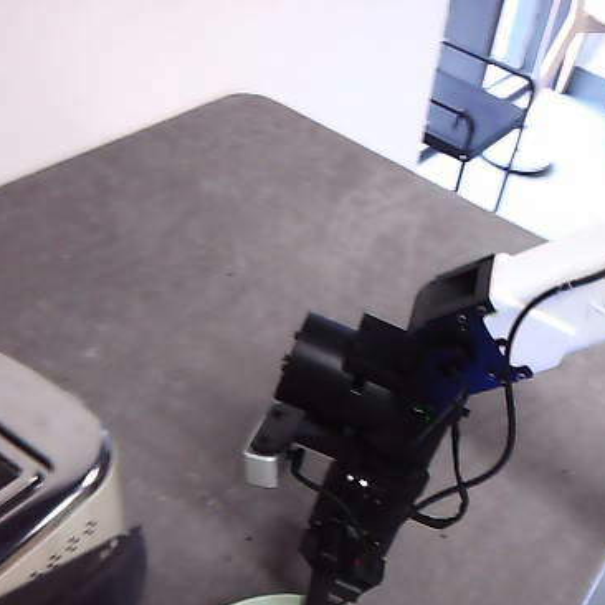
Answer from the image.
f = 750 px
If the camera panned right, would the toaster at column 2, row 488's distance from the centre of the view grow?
yes
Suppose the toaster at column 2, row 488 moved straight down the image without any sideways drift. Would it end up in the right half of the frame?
no
